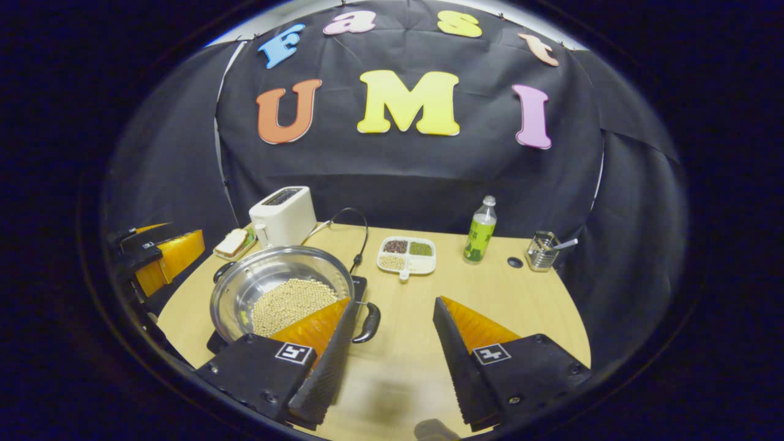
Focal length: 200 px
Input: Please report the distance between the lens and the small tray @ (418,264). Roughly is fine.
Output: 51 cm
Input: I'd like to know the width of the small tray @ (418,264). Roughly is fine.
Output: 16 cm
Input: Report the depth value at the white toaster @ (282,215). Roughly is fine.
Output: 46 cm
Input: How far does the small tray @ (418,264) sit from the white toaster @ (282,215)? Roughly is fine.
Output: 39 cm
